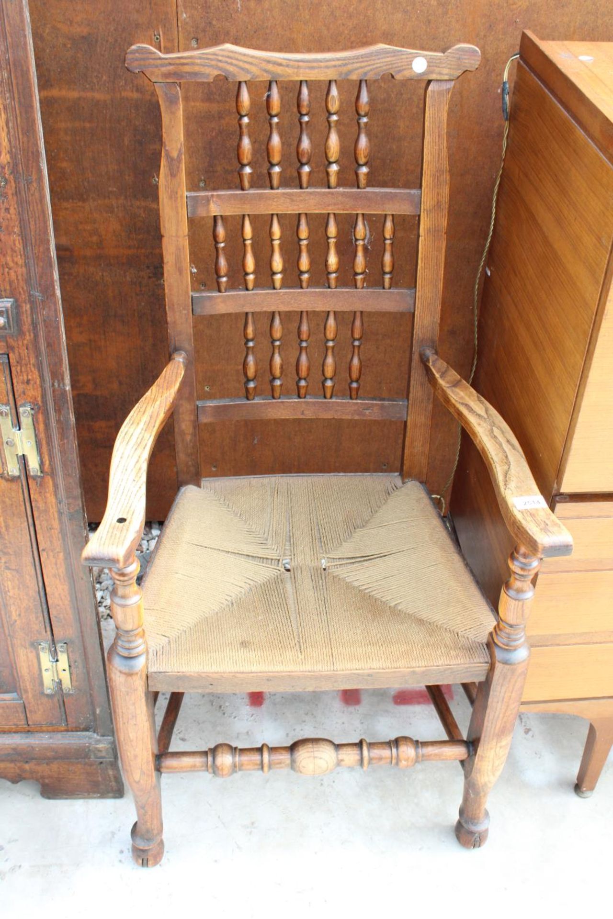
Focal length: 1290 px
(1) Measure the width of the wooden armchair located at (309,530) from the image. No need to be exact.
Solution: 0.6 metres
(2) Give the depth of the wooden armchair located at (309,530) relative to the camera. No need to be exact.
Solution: 2.0 metres
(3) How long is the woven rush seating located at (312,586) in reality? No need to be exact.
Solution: 0.5 metres
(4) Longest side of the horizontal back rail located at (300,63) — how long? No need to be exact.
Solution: 0.5 metres
